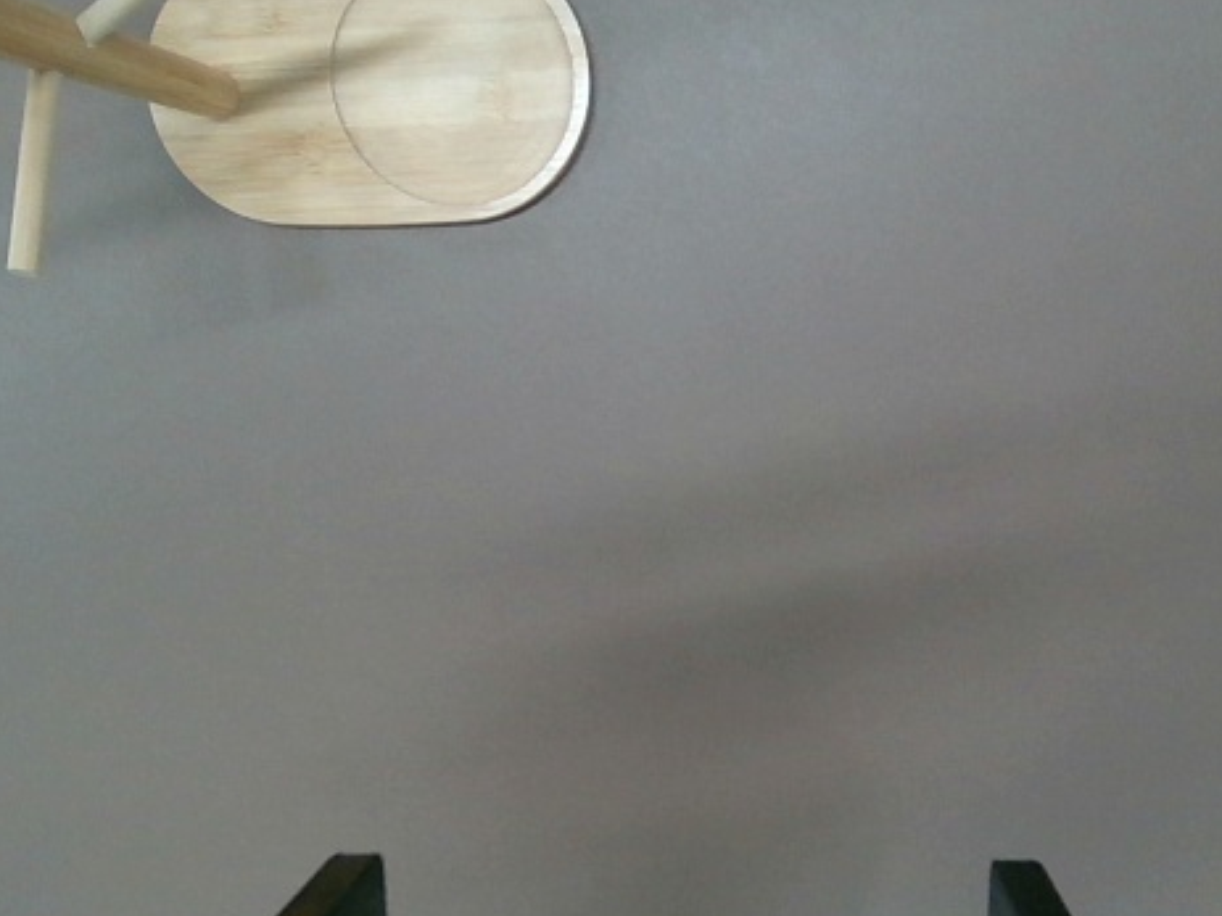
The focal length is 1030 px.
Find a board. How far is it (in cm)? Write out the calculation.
Pixel: (410, 64)
Endpoints: (240, 85), (588, 70)
Size in pixels = √((588 - 240)² + (85 - 70)²) = 348 px
Real size ≈ 17.3 cm
Distance from the camera = focal length · real size / size in pixels = 1030 · 17.3 / 348 = 51.2 cm
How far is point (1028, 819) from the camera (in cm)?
60.0
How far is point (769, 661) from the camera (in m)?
0.578
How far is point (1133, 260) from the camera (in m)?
0.530
